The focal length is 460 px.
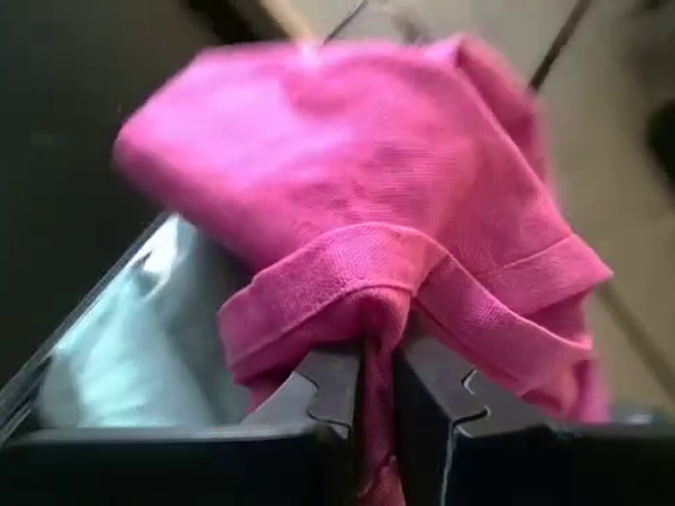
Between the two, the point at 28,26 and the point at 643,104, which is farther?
the point at 643,104

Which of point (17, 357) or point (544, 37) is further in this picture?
point (544, 37)

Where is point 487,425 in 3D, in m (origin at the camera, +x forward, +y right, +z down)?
(0.058, 0.019, 0.022)

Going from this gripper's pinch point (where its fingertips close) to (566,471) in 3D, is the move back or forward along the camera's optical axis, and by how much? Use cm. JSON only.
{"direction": "back", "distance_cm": 7.3}

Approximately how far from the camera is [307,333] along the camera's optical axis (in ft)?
0.27

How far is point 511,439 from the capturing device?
0.144ft

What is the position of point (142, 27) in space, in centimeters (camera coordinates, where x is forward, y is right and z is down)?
(23.2, -10.0, -11.5)

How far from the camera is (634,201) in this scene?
8.520 ft

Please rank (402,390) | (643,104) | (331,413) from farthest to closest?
1. (643,104)
2. (402,390)
3. (331,413)

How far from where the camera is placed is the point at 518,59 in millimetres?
2165

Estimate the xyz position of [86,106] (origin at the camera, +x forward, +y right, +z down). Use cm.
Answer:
(21.0, -11.7, -6.8)

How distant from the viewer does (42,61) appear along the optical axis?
20.3cm

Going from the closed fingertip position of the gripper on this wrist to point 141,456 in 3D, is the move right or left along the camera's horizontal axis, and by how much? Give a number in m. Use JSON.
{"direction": "left", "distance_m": 0.025}

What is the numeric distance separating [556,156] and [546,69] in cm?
47.6

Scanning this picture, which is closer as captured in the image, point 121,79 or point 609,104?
point 121,79

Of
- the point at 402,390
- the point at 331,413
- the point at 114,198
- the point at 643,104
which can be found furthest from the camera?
the point at 643,104

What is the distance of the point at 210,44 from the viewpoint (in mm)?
253

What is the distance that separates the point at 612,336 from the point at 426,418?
2514mm

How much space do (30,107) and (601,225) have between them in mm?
2583

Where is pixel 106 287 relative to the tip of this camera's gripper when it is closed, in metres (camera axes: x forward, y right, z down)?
(0.087, -0.110, -0.004)

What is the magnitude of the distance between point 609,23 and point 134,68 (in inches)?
134.84

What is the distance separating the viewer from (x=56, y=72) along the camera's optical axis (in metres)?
0.20

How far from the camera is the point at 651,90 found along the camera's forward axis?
9.954 feet

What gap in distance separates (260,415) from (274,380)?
2.6cm

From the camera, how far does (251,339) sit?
8.5cm

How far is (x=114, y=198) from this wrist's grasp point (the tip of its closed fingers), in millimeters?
158

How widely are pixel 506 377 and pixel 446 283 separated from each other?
0.03 metres
